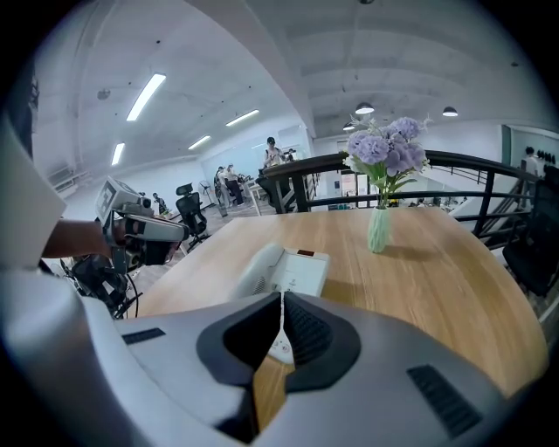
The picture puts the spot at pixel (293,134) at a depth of 422.2 centimetres.
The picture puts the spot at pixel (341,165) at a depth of 58.1 centimetres.
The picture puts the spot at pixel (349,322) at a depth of 5.3 centimetres.
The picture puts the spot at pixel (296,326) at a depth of 7.9 centimetres.
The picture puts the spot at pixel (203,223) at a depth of 227.7 centimetres.
